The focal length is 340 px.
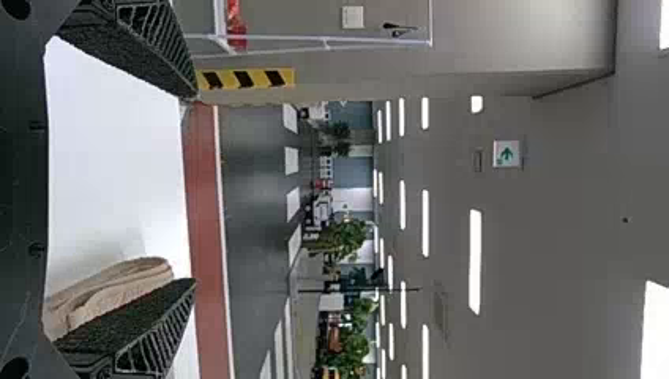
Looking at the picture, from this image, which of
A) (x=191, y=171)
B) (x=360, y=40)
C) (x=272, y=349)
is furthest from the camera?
(x=272, y=349)

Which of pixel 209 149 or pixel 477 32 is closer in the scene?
pixel 477 32

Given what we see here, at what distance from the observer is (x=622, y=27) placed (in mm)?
1961

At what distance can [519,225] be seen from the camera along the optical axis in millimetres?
3177

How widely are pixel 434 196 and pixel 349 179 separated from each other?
5.843 m

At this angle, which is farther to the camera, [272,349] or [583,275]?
[272,349]

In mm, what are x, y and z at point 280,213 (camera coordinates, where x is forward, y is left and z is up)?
(6136, 978, -463)

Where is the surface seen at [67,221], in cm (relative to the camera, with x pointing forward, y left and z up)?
(34.0, 26.9, -3.4)

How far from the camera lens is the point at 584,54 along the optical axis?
2.000 metres

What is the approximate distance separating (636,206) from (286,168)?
226.19 inches

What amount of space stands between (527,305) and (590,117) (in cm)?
175.1

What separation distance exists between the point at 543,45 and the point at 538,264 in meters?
1.801

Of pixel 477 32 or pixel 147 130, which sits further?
pixel 477 32

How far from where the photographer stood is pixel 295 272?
23.477ft

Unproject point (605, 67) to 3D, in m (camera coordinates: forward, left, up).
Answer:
(2.009, -1.607, 0.719)

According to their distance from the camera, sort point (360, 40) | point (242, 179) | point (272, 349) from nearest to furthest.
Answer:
point (360, 40), point (242, 179), point (272, 349)

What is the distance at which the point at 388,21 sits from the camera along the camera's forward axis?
201.5 centimetres

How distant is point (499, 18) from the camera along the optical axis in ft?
6.501

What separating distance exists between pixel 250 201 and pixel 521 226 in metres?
2.912

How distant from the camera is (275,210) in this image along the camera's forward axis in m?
5.692

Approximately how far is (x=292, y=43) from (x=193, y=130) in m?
1.056

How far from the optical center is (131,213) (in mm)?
436

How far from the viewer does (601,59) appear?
2.003m
